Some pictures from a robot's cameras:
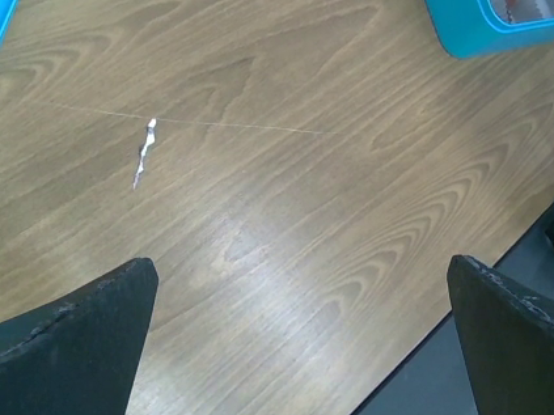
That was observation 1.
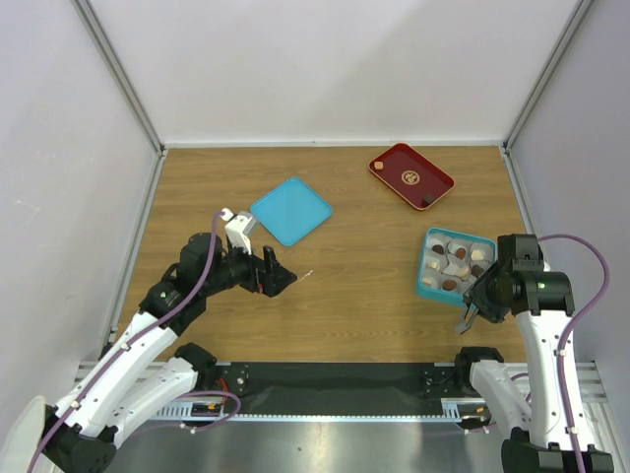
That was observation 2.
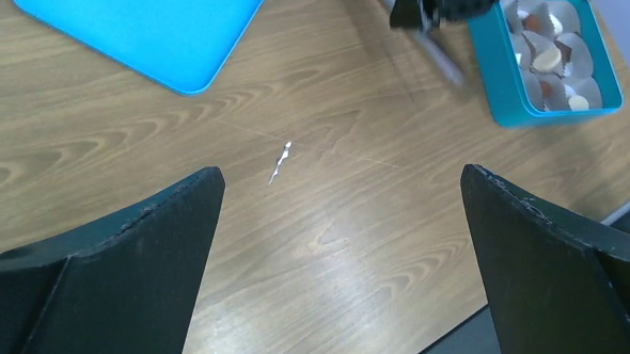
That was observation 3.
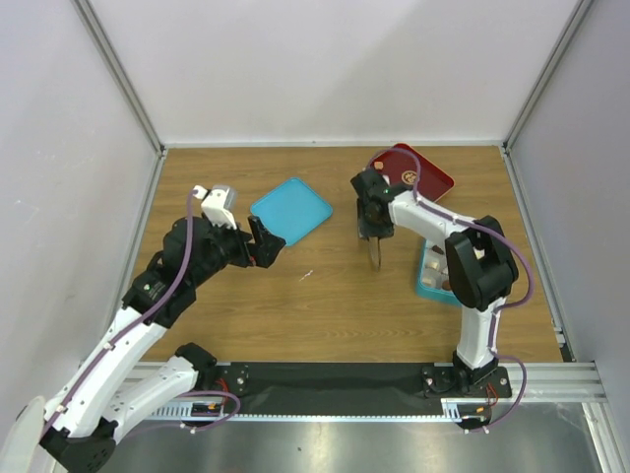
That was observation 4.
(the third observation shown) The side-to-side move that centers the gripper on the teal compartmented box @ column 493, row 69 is 19.3 centimeters to the right.
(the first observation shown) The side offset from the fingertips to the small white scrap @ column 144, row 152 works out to 10.0 centimeters to the left.
